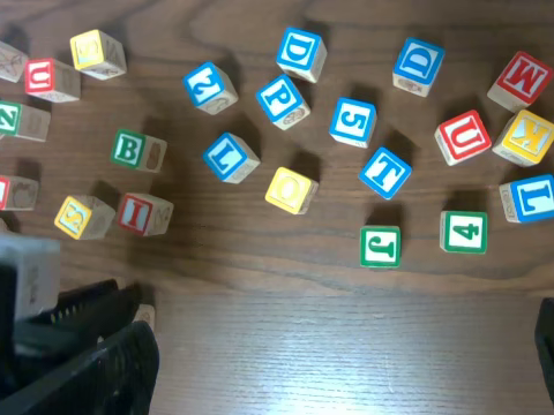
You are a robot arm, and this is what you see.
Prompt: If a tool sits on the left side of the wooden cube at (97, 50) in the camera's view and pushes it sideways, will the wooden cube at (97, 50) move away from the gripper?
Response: No.

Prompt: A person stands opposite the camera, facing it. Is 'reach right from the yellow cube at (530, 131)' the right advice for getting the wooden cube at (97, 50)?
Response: Yes.

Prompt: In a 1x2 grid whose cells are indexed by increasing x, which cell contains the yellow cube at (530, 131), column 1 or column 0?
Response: Column 1.

